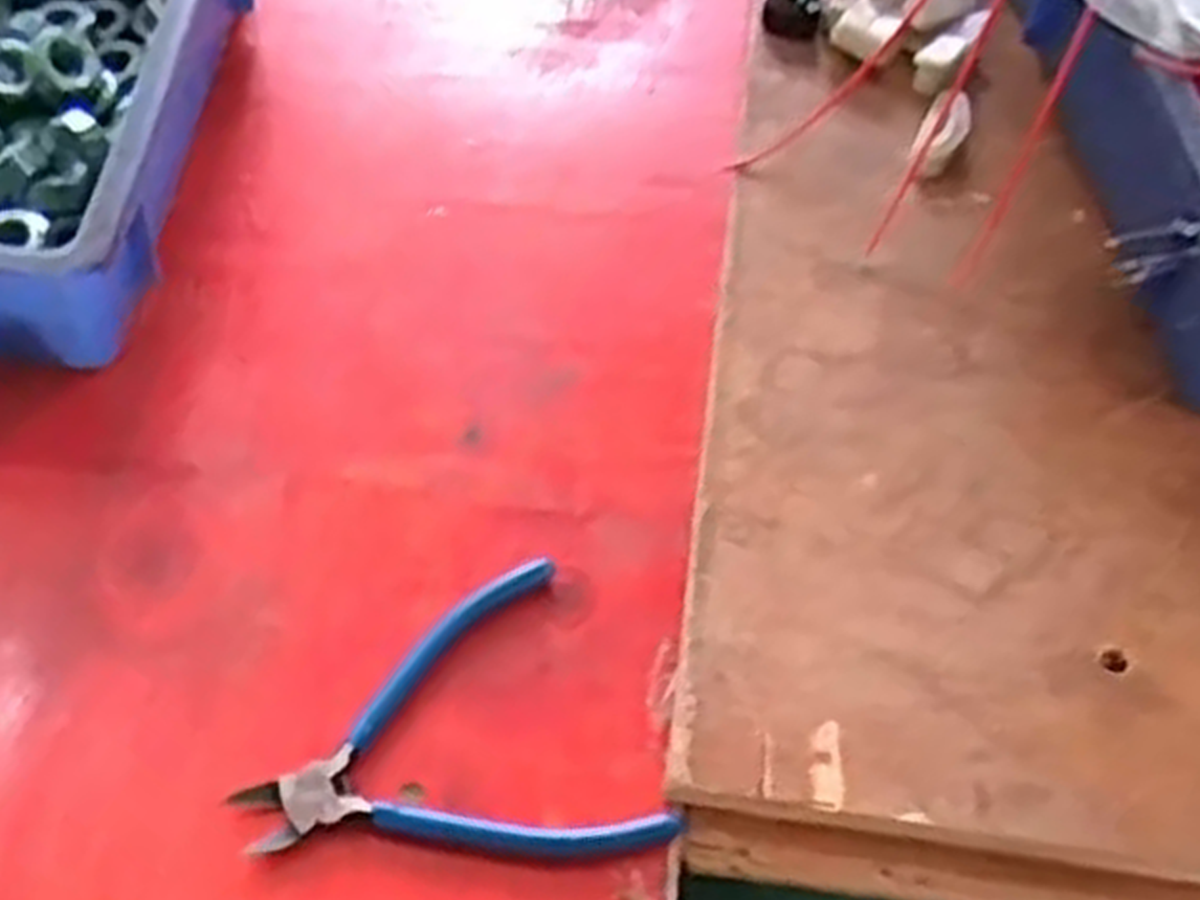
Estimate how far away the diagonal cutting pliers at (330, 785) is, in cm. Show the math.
Edges: (259, 840), (674, 840)
Physical span across the line of sight ~ 14.6 cm
Apparent span = 674 - 259 = 415 px
Focal length ~ 1430 px
Distance from the camera = focal length * physical span / apparent span = 1430 * 14.6 / 415 = 50.3 cm
